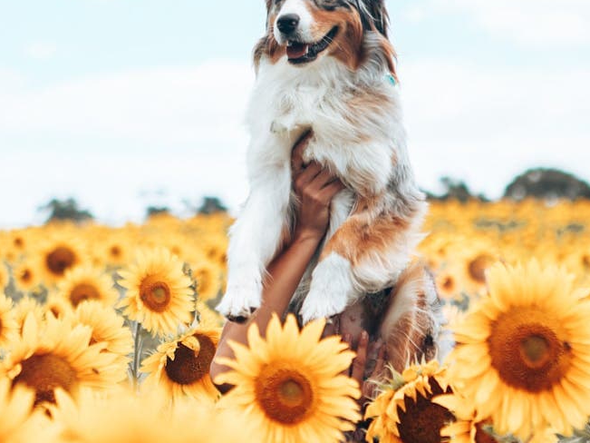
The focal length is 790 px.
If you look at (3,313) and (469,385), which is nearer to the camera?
(469,385)

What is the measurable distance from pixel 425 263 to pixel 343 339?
0.63 meters

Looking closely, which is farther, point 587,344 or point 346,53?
point 346,53

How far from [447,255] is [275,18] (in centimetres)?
346

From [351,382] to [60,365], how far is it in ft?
2.30

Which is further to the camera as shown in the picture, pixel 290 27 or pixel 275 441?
pixel 290 27

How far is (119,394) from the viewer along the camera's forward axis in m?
1.12

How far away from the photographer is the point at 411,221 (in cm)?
353

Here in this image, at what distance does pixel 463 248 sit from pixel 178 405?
223 inches

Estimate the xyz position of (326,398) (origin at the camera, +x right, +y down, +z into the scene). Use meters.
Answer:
(0.08, 0.42, 1.87)

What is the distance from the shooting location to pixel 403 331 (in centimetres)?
320

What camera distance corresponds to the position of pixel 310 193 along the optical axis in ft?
11.8

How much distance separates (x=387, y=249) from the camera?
339cm

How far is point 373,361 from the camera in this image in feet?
10.5

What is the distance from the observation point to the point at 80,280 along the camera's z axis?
14.5 ft

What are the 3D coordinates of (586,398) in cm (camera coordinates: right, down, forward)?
(63, 38, 168)

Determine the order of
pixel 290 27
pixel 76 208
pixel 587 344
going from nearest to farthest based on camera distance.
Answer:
pixel 587 344, pixel 290 27, pixel 76 208

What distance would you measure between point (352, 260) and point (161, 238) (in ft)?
18.0

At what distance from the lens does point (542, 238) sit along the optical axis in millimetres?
12105

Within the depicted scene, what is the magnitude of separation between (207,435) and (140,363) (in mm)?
2682

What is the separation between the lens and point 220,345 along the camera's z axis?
3004 millimetres

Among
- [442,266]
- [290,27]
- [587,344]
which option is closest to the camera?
[587,344]

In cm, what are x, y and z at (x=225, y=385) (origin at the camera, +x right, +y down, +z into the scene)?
(-26, 60, 290)
